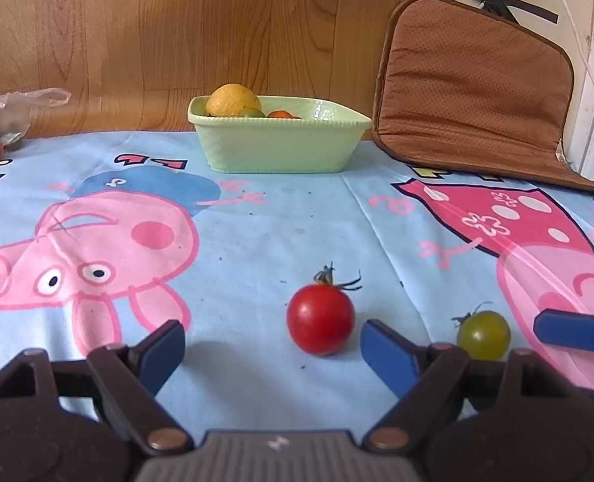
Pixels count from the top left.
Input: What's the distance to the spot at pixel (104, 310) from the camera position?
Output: 16.6 cm
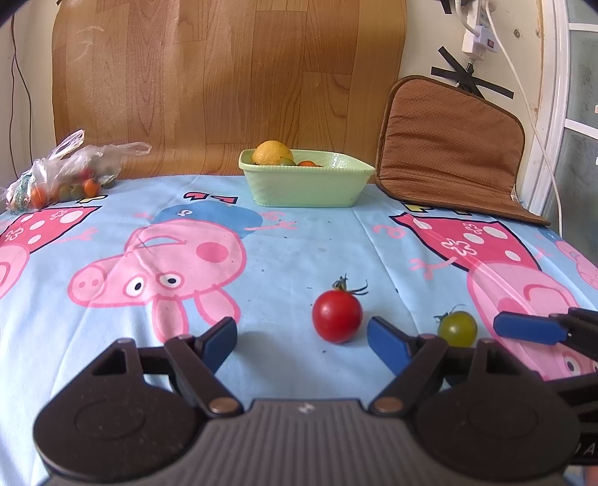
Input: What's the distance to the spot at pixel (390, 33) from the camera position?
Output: 35.3 cm
